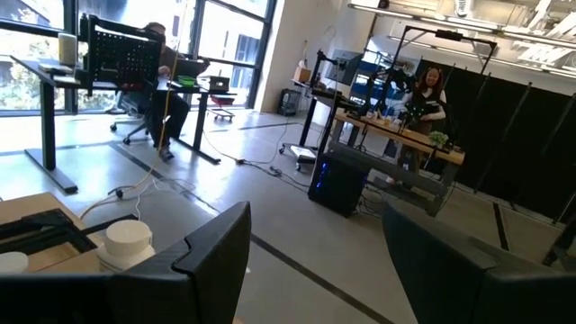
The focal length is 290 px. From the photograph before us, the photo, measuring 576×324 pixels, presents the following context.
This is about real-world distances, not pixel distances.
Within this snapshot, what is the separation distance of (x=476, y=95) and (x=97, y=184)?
13.600ft

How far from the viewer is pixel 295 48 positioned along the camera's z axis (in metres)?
5.409

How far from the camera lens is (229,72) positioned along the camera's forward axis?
4.858 meters

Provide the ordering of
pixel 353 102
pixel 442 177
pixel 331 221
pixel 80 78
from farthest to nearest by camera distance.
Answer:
pixel 353 102 > pixel 442 177 > pixel 331 221 > pixel 80 78

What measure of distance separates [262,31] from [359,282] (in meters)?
4.503

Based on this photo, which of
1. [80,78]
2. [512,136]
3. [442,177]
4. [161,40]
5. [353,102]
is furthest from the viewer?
[512,136]

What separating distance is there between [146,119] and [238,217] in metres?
3.085

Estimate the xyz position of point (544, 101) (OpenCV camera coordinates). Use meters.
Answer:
(2.895, -0.701, 3.323)

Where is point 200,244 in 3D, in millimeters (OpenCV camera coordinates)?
(-23, 20, 70)

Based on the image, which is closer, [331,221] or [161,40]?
[161,40]

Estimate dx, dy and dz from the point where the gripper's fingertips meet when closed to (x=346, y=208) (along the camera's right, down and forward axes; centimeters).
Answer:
(48.4, 42.0, 264.9)

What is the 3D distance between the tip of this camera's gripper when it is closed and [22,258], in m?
0.301

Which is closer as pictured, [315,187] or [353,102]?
[315,187]

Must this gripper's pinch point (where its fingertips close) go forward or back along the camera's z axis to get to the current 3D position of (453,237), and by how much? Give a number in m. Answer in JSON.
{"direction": "back", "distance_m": 0.035}

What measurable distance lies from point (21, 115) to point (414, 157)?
12.688 ft

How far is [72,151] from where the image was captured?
2537 mm

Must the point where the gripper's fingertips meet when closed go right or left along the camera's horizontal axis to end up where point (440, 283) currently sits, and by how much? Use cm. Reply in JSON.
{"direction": "right", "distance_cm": 2.6}

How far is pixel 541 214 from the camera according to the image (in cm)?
362.4

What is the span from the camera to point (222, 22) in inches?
173.29

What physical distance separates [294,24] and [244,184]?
142.02 inches

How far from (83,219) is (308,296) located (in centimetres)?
148.7

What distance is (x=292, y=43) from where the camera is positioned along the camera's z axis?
533.7cm

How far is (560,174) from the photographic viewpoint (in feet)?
11.294

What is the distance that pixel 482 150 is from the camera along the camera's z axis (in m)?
3.723

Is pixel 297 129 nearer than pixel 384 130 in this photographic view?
No

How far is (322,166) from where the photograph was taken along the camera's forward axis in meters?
2.784

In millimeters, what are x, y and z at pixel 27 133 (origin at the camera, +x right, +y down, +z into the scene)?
(-2385, -254, 2578)
